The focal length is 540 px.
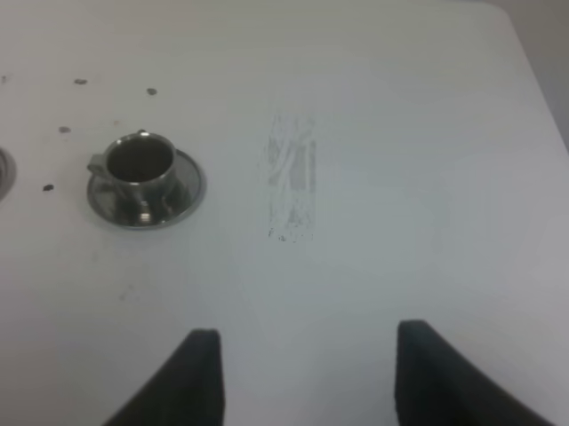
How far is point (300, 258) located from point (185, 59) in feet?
0.937

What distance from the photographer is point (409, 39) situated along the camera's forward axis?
2.120 ft

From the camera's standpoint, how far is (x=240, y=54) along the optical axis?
0.609m

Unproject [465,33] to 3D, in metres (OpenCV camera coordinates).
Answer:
(0.217, -0.219, 0.662)

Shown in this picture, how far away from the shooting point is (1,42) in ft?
1.956

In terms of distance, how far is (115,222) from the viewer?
44.6 centimetres

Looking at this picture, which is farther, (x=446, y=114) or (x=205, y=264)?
(x=446, y=114)

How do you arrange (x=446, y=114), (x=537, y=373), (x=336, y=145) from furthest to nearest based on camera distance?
1. (x=446, y=114)
2. (x=336, y=145)
3. (x=537, y=373)

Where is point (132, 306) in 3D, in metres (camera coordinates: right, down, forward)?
(-0.116, 0.070, 0.409)

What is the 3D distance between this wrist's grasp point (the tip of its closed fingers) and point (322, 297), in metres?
0.306

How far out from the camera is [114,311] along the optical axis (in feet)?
1.330

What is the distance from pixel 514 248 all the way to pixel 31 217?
16.00 inches

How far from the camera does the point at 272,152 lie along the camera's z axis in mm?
518

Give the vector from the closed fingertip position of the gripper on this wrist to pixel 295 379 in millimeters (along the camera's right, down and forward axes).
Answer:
(4, 87, 261)

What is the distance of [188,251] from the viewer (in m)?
0.442

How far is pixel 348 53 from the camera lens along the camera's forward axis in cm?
62.2

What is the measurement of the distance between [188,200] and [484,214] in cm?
26.2

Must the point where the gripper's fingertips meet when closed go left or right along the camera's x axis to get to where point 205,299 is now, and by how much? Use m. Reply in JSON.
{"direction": "left", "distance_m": 0.064}

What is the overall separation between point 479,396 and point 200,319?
0.316 metres

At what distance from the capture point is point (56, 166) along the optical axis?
1.609ft

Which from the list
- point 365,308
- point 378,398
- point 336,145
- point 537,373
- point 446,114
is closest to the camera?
point 537,373

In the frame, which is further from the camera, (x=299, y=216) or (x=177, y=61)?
(x=177, y=61)

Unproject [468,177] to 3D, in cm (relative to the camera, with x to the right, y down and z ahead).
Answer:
(17.2, -3.4, 51.2)

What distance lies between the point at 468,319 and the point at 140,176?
0.289 m

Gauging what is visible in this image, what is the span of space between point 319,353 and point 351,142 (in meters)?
0.224

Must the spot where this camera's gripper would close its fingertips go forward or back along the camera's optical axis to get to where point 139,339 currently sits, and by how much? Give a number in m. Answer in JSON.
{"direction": "forward", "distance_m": 0.272}

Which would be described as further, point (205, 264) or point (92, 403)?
point (205, 264)
